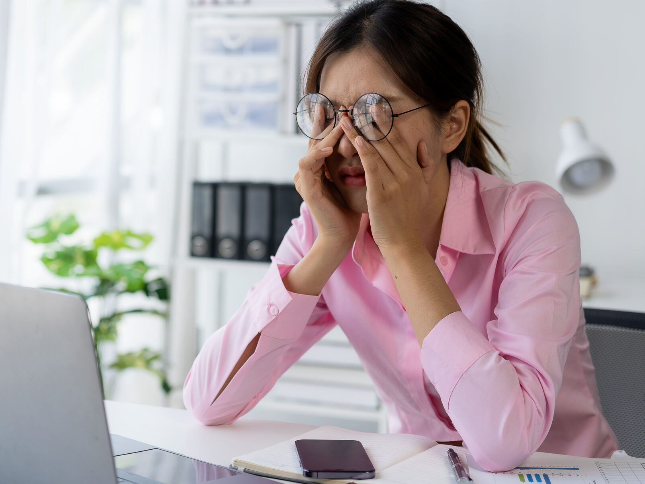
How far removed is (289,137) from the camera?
2.70 metres

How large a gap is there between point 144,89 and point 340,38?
1747 millimetres

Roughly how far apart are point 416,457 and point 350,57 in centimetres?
59

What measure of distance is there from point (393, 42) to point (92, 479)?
77cm

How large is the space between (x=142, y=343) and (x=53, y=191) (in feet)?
2.24

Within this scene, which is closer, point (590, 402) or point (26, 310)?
point (26, 310)

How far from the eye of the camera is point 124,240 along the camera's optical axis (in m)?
2.58

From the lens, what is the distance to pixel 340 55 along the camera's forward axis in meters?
1.32

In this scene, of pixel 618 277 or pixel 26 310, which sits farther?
pixel 618 277

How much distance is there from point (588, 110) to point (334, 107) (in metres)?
1.82

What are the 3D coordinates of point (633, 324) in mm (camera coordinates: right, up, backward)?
(503, -133, -1462)

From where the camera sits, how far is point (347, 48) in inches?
51.7

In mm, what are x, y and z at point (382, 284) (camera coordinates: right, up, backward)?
(90, -63, -1328)

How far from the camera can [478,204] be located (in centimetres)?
134

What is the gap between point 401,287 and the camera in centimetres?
118

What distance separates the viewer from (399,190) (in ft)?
4.13

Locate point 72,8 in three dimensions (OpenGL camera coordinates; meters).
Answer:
(-0.78, 0.72, -2.61)

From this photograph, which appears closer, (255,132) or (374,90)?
(374,90)

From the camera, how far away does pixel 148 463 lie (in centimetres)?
101

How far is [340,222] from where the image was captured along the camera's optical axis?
51.3 inches

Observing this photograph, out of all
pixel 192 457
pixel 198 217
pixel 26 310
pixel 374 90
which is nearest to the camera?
pixel 26 310

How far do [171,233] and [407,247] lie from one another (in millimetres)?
1833

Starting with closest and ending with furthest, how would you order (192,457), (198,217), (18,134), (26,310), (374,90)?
(26,310), (192,457), (374,90), (18,134), (198,217)
